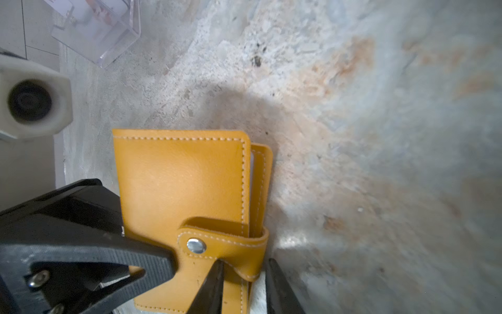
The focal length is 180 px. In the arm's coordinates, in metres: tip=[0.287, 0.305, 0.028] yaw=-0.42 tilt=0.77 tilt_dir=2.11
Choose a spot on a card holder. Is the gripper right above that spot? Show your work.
Card holder: at (192, 193)
Where the gripper would land: (240, 270)
Gap right in the image ≈ -0.013 m
Gap up in the image ≈ 0.040 m
Image right, in the arm's axes = (cos(yaw), sin(yaw)) = (cos(-0.42), sin(-0.42)) = (0.913, -0.408)
Image up, in the arm's axes = (-sin(yaw), cos(yaw)) = (0.408, 0.913)
Move = gap right × image right + gap up × image up = -0.013 × (0.913, -0.408) + 0.040 × (0.408, 0.913) = (0.004, 0.042) m
Goal = tip + move = (0.287, 0.305) + (0.004, 0.042) = (0.291, 0.347) m
Distance to move = √(0.004² + 0.042²) = 0.042 m
Lined up (within 0.02 m)? 0.042 ≥ 0.02, so no
